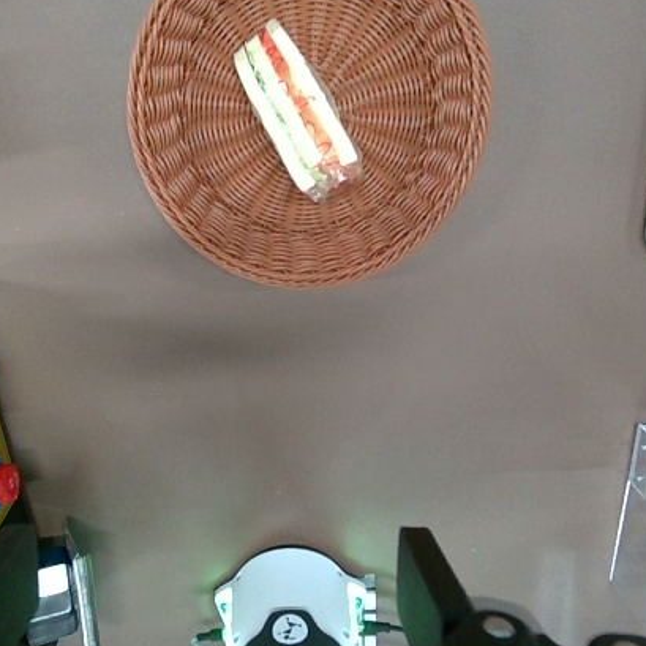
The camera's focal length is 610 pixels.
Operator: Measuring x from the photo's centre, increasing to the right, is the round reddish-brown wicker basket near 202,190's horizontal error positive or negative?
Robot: negative
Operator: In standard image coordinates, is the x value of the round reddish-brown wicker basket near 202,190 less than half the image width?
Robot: yes
